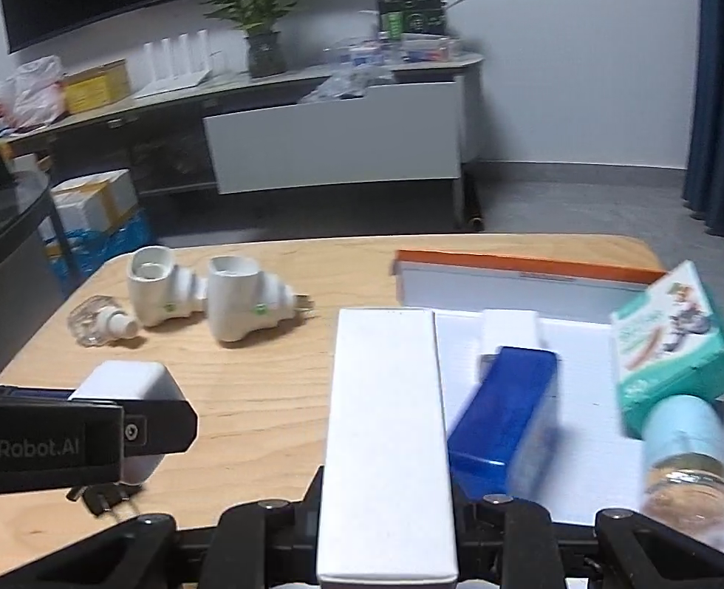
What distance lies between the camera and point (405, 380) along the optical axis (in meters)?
0.111

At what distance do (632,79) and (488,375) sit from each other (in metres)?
1.596

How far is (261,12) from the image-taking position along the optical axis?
51.75 inches

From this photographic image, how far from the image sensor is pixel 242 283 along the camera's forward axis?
0.383 m

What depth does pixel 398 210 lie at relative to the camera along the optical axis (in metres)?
1.581

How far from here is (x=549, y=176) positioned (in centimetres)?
168.6

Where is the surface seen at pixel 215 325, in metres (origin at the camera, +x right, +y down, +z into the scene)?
(-0.108, 0.022, 0.398)

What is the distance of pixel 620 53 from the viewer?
142.9 cm

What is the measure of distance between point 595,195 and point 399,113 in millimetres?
751

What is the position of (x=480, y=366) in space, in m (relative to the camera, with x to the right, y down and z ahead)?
(0.071, 0.043, 0.325)

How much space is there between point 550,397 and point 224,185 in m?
1.205

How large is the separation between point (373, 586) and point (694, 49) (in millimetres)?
1823

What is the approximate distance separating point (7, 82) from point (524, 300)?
170.4cm

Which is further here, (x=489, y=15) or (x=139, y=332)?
(x=489, y=15)

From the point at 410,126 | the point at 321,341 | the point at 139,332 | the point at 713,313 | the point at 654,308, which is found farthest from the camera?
the point at 410,126

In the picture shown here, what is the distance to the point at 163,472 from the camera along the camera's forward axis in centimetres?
30.0

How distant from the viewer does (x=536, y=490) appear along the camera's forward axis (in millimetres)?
256

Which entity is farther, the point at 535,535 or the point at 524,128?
the point at 524,128

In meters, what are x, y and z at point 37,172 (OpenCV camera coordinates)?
(-0.581, -0.231, 0.853)

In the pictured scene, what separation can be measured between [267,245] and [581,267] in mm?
322

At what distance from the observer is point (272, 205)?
5.637ft

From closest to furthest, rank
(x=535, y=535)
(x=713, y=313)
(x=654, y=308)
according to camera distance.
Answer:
(x=535, y=535) < (x=713, y=313) < (x=654, y=308)

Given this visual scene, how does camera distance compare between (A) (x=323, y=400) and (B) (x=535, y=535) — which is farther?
(A) (x=323, y=400)
